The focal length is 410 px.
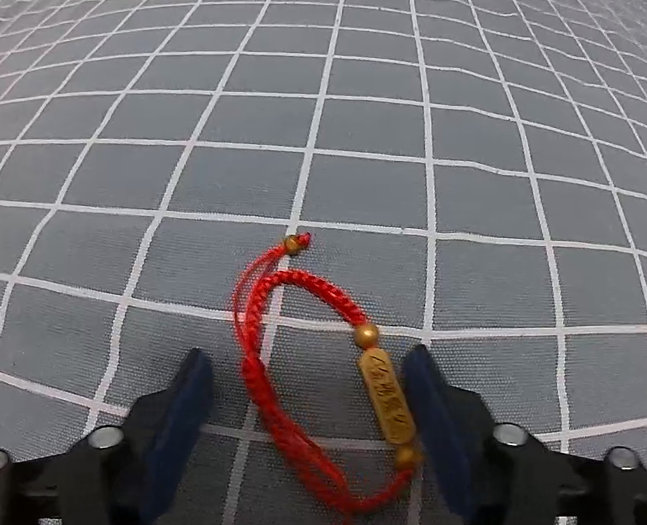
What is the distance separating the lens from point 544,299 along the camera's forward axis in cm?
13.3

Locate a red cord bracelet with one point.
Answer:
(310,389)

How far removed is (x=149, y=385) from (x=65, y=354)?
33mm

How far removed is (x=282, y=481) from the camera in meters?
0.100

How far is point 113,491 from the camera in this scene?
0.058 metres

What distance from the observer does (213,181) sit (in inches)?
5.99

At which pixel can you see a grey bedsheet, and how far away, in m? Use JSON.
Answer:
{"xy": [378, 89], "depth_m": 0.188}

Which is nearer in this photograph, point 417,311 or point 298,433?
point 298,433

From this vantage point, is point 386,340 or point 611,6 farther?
point 611,6

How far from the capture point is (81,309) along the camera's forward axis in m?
0.121

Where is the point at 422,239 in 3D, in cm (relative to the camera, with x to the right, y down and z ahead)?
(3.5, -0.8, 14.4)

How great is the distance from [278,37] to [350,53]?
44mm

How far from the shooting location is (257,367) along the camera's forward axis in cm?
11.5

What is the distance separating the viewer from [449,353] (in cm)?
12.2

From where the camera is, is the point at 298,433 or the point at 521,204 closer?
the point at 298,433

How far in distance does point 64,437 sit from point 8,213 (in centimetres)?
10.3

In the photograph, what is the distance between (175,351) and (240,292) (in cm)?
2.8

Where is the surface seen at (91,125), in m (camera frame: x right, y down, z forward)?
(-0.111, -0.067, 0.168)

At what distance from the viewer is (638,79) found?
24.2cm
